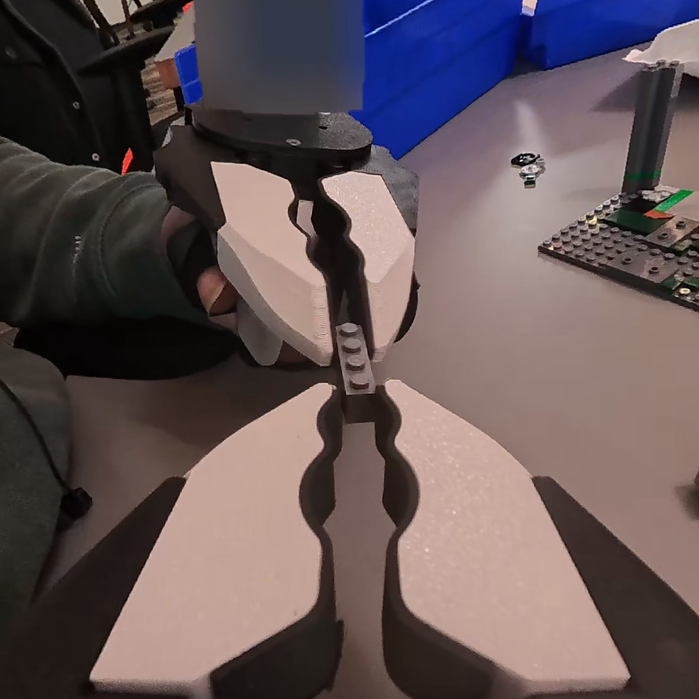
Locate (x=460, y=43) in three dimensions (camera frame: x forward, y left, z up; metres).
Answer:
(0.515, -0.099, 0.261)

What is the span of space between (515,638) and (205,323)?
296 mm

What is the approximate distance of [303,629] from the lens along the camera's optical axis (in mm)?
65

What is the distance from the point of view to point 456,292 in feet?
1.09

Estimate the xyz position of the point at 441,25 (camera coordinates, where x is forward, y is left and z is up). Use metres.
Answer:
(0.485, -0.077, 0.259)

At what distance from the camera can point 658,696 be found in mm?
56

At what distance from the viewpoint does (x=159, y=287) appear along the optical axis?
1.033 feet

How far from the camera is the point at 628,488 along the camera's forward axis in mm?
204

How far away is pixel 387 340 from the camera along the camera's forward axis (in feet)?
0.52

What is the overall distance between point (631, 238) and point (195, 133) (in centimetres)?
25.2

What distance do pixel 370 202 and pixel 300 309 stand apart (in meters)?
0.07

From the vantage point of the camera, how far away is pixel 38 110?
1166 millimetres

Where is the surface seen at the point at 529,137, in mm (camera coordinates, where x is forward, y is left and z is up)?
(480, -153, 172)

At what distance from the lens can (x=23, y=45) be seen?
1.16 meters

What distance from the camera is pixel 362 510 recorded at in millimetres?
222
